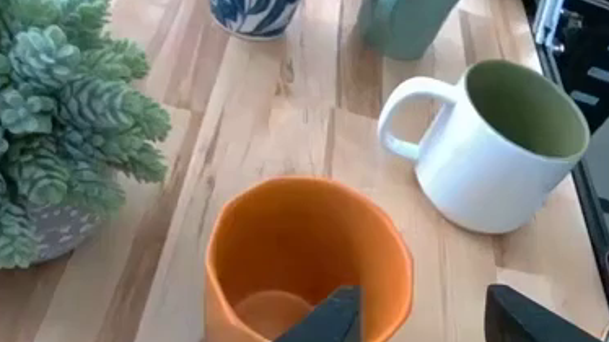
If this picture were rotated 90 degrees counterclockwise, which of the white mug at x=497, y=153 or the orange mug at x=305, y=240 would be further left? -> the white mug
A box must be placed so both the white mug at x=497, y=153 and the orange mug at x=305, y=240 are to its right in the image. Which one should it sit just beside, the orange mug at x=305, y=240 or the white mug at x=497, y=153? -> the orange mug
If someone accidentally deleted half the image and the white mug at x=497, y=153 survived, which half went, left or right? -> left
